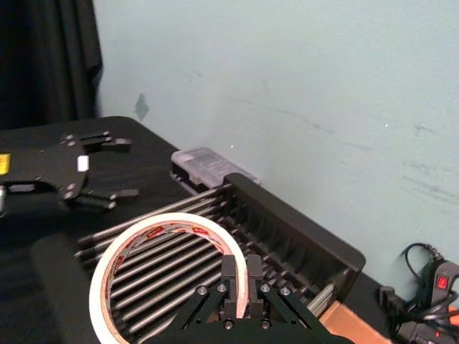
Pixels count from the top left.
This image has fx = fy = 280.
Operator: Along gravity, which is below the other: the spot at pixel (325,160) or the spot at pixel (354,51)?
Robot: spot at pixel (325,160)
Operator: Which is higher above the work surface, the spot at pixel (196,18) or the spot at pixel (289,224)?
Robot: spot at pixel (196,18)
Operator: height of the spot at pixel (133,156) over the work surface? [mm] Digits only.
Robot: 0
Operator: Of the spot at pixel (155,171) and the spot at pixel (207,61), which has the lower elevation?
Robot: spot at pixel (155,171)
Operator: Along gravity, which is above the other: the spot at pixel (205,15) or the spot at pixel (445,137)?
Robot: spot at pixel (205,15)
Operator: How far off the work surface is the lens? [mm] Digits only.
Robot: 294
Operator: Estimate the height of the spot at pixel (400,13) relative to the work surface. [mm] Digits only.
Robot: 322
